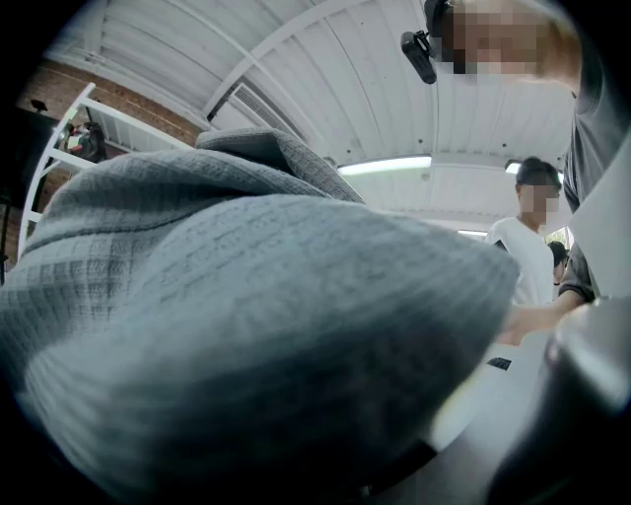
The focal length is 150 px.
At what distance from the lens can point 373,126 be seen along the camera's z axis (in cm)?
143.3

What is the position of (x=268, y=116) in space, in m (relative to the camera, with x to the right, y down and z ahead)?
(-0.553, -1.516, 1.289)

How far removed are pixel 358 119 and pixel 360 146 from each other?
0.438 meters

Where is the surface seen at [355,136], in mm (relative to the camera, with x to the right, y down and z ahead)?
(496, -1523, 1654)

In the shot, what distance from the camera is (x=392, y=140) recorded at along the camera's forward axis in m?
1.548

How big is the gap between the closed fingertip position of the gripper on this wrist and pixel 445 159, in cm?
241.1

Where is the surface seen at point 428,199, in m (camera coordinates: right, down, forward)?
(2.323, -1.091, 2.622)

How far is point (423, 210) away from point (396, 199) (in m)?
0.802

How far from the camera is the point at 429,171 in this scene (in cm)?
187.2

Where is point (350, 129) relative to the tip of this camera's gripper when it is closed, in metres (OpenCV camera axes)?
(0.406, -1.605, 1.451)

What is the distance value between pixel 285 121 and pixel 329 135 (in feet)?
2.042

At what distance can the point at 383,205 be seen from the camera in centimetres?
344.4

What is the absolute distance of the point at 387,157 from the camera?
5.004 feet

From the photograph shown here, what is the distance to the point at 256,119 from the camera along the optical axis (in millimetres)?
1296

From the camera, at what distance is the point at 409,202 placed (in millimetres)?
2955

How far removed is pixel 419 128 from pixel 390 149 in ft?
1.623

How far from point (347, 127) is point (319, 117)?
14.38 inches

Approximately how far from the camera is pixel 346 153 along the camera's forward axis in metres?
1.998

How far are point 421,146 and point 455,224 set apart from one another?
7.598 ft

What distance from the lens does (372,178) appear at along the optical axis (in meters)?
2.498
